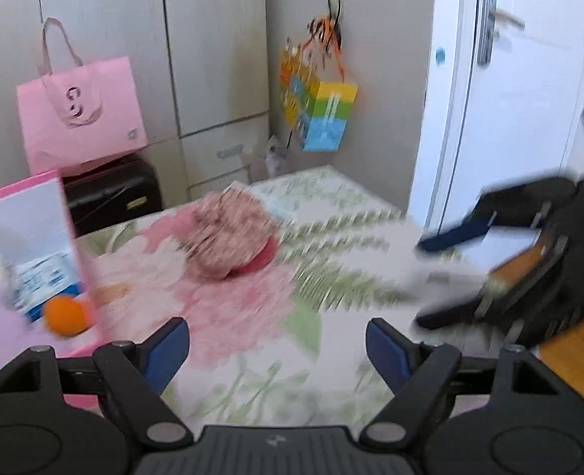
Straight-line distance, the floral fabric pouch at [227, 228] to the orange ball at [66, 316]? I need it in cm. Answer: 18
Where along the depth axis is the orange ball at [66, 316], counting from the camera? I need it in cm. Answer: 29
Order the colourful bag at [320, 103] and the tissue pack at [43, 279] by distance to the camera: which is closest? Answer: tissue pack
please estimate depth for the white door at [495, 78]
I need it in cm. Answer: 79
Of the floral fabric pouch at [227, 228] and the pink paper bag at [81, 116], which is a longer way from the camera? Answer: pink paper bag
